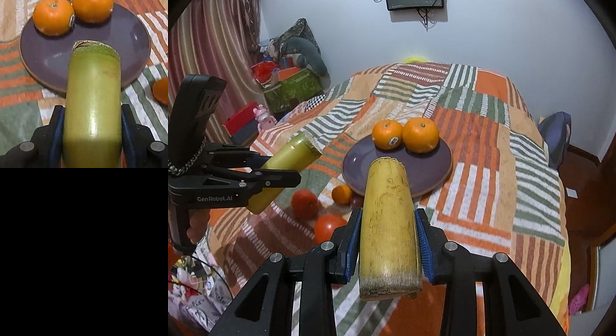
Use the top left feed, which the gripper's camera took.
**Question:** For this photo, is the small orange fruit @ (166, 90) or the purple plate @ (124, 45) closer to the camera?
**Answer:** small orange fruit

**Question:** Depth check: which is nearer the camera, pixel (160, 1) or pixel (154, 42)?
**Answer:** pixel (154, 42)

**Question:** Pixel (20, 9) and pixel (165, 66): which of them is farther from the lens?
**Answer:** pixel (20, 9)

